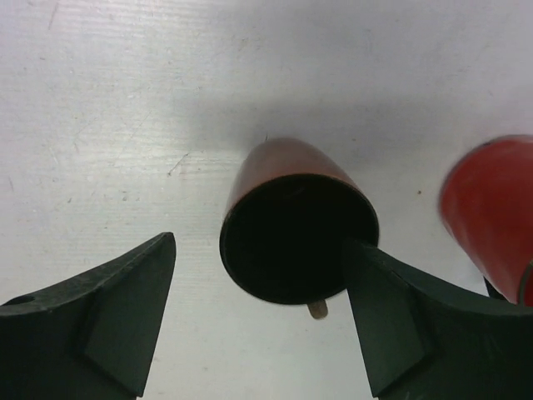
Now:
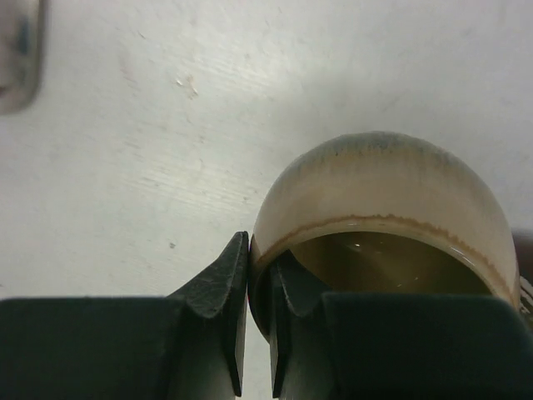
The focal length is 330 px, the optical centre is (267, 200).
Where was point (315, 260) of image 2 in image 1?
moved
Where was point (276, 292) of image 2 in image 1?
on the gripper
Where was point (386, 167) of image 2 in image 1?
moved
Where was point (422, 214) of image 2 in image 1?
moved
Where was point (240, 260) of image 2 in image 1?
on the gripper
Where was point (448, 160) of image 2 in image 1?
moved
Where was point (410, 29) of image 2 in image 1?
out of view
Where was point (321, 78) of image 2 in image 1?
out of view
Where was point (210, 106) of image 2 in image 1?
out of view
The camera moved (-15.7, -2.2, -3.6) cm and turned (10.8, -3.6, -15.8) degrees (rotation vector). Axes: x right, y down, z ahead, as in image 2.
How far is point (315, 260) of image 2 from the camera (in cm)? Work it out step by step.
In image 1: it moved, so can't triangulate
Estimated depth ~ 16.1 cm
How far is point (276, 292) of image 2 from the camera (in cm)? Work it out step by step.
In image 1: it moves with the camera, so can't triangulate
Estimated depth ~ 8.2 cm
